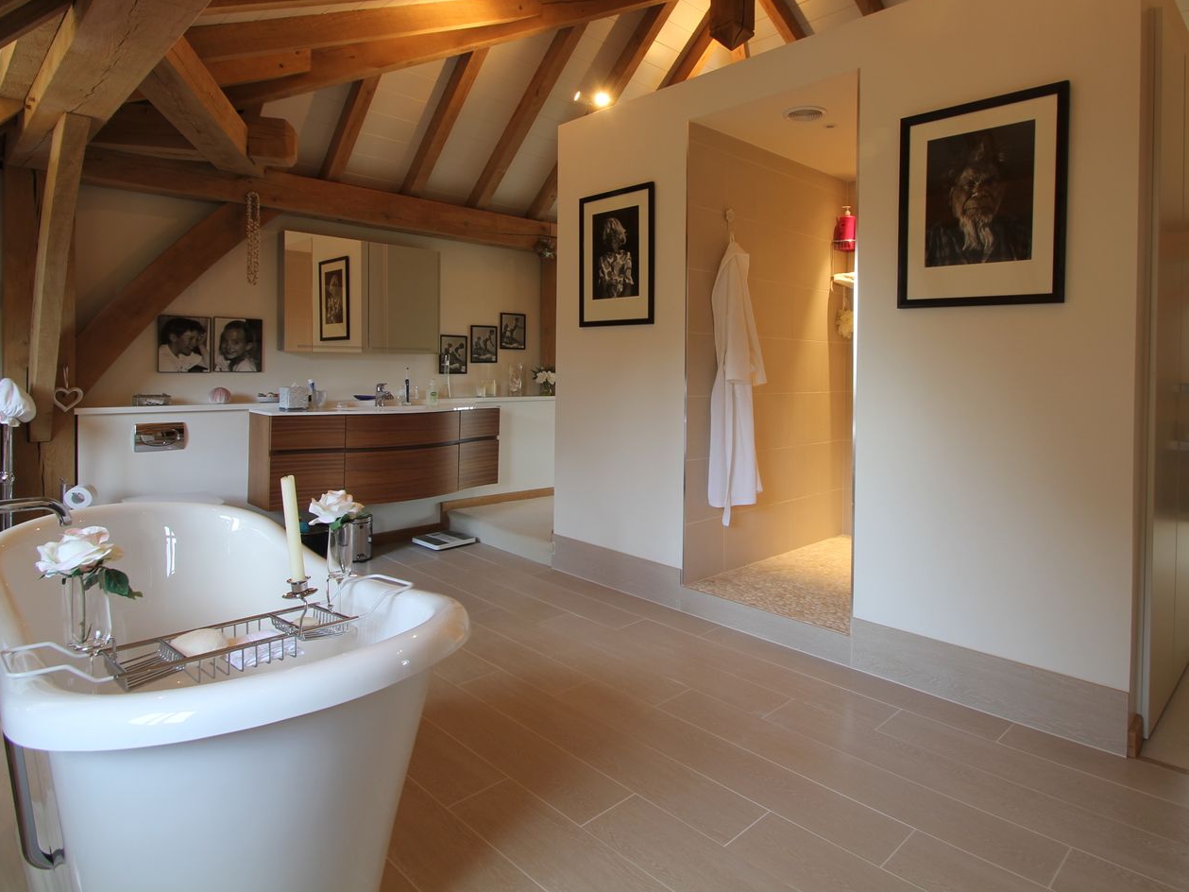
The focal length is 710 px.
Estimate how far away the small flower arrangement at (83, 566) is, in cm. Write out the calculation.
Opposite edges: (36, 567), (139, 590)
Real span: about 23.8 cm
Span in pixels = sqrt((139 - 36)^2 + (590 - 567)^2) = 106 px
Distance from the camera = focal length * real span / span in pixels = 710 * 23.8 / 106 = 159.4 cm
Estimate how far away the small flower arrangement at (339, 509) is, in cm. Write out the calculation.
Opposite edges: (309, 523), (361, 503)
Real span: about 15.4 cm
Span in pixels = sqrt((361 - 309)^2 + (523 - 503)^2) = 56 px
Distance from the camera = focal length * real span / span in pixels = 710 * 15.4 / 56 = 195.2 cm
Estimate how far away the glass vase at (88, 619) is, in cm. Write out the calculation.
Opposite edges: (79, 577), (85, 652)
Real span: about 18.0 cm
Span in pixels = sqrt((85 - 79)^2 + (652 - 577)^2) = 75 px
Distance from the camera = focal length * real span / span in pixels = 710 * 18.0 / 75 = 170.4 cm
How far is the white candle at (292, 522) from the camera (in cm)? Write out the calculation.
Opposite edges: (285, 476), (298, 584)
Real span: about 29.9 cm
Span in pixels = sqrt((298 - 285)^2 + (584 - 476)^2) = 109 px
Distance from the camera = focal length * real span / span in pixels = 710 * 29.9 / 109 = 194.8 cm
